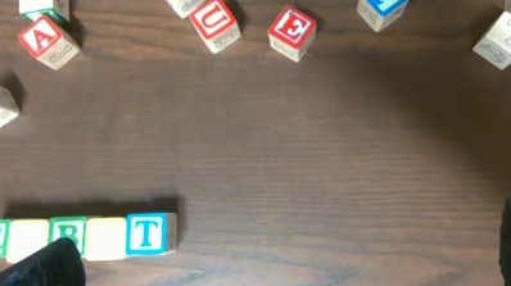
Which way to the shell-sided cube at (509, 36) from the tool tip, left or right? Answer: right
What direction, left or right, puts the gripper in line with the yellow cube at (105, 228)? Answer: left
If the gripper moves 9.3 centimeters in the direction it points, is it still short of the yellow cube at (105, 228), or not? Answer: yep
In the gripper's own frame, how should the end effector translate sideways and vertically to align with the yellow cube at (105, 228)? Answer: left 13.3 centimeters and down 13.3 centimeters
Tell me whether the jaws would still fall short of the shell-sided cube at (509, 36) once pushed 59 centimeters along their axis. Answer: nope
